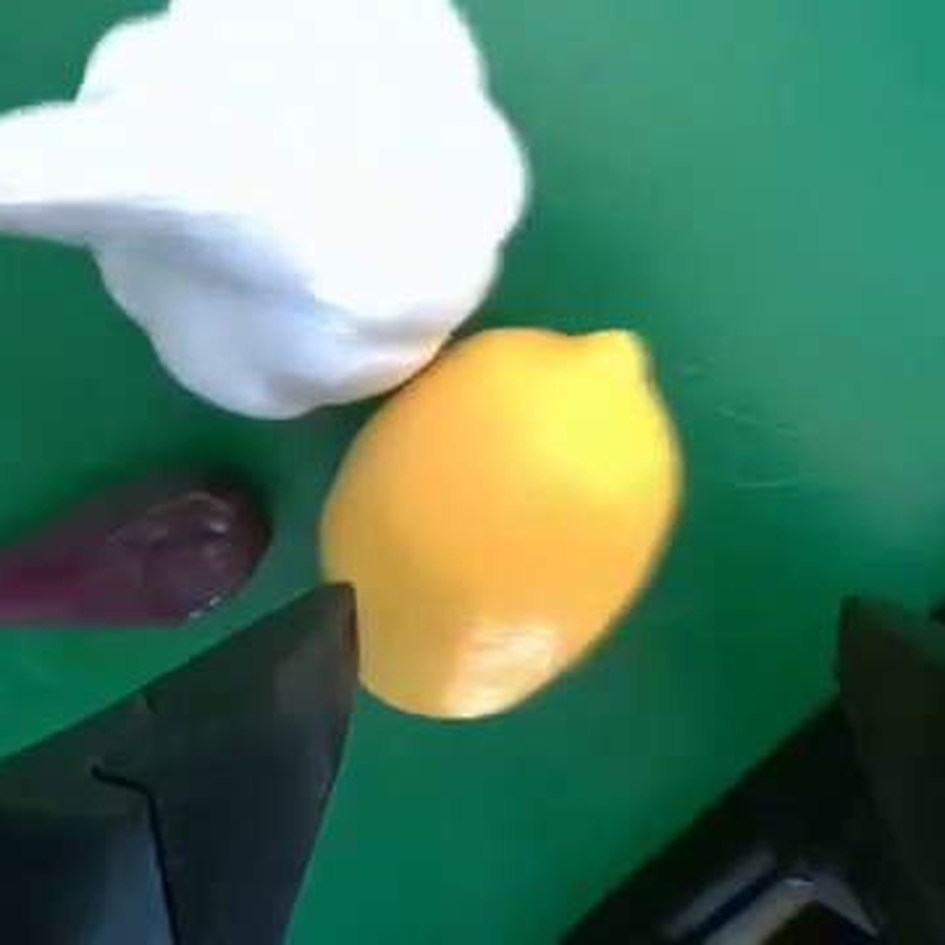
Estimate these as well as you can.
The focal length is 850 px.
(1) How much should the hand move in the plane perpendicular to the gripper's axis to point right at the yellow lemon-like fruit @ (502,513)? Answer in mm. Digits only. Count right and up as positive.
Solution: (-14, 12)
(2) Verify: TCP axis passes within 50mm of the white garlic bulb @ (266,195). Write 1 for yes and 0 for no.
Solution: 0
(3) Tell me how much farther the gripper must advance to line up with the yellow lemon-like fruit @ (502,513). Answer in mm. Digits only.
Solution: 8
